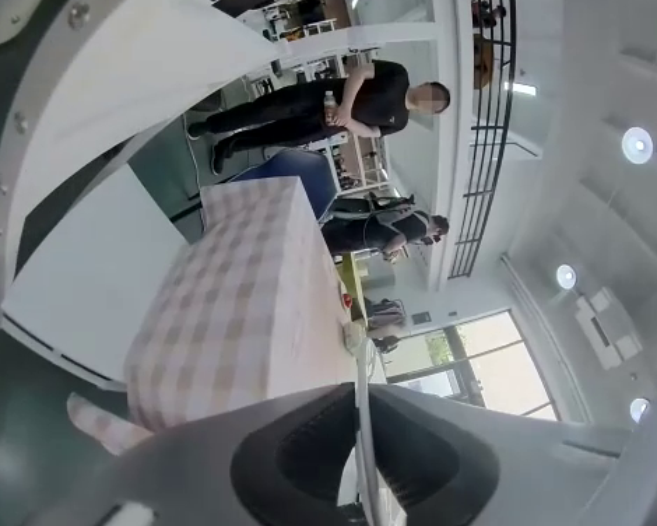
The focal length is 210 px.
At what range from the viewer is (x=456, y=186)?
10.122 feet

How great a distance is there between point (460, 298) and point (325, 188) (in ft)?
16.335

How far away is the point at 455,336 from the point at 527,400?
224.5 cm

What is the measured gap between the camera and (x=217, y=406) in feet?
0.723

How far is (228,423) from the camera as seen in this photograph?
63 mm

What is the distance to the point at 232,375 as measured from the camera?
247 mm

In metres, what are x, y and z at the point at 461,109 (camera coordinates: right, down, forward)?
(1.708, -2.150, 2.206)

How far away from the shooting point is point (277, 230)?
0.446 m

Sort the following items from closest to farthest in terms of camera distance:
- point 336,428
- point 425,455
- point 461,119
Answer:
point 425,455
point 336,428
point 461,119

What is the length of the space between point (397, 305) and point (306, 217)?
4.659 m

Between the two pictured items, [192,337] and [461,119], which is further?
[461,119]

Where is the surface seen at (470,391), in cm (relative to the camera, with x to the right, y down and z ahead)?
(293.0, 270.3, 335.0)

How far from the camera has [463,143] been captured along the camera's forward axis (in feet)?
8.342

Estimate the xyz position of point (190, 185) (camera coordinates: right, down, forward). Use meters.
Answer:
(-0.812, -0.459, 1.140)

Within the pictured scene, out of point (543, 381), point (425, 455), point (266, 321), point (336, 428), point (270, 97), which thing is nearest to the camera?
point (425, 455)

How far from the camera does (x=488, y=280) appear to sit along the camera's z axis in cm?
466.1

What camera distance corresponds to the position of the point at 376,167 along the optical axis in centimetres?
322.4

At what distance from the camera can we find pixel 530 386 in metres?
2.825

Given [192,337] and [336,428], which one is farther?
[192,337]

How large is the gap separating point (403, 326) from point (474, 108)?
4.585 meters

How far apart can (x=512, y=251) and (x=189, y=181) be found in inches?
251.36

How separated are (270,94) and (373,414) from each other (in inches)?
62.30

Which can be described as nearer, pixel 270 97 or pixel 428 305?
pixel 270 97
